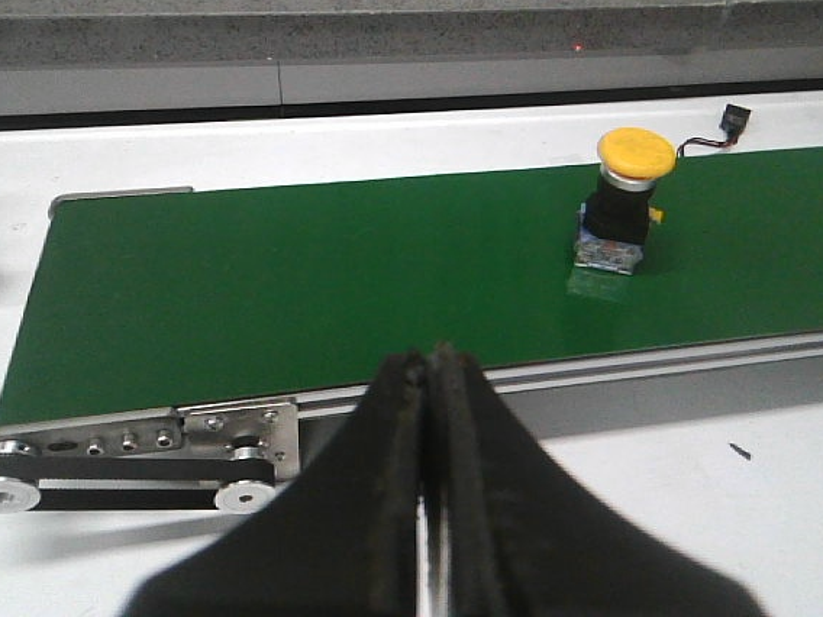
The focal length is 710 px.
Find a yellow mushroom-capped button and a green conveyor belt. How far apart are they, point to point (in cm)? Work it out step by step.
Yellow mushroom-capped button: pixel (635, 152), depth ≈ 34.5 cm
Green conveyor belt: pixel (171, 299), depth ≈ 35.9 cm
Gap in the image plane ≈ 24.0 cm
Depth gap = 35.9 - 34.5 = 1.4 cm
Straight-line distance = √(gap in the image plane² + depth gap²) = √(24.0² + 1.4²) = 24.0 cm
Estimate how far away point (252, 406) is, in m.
0.318
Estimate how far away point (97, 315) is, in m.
0.349
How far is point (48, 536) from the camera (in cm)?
33.7
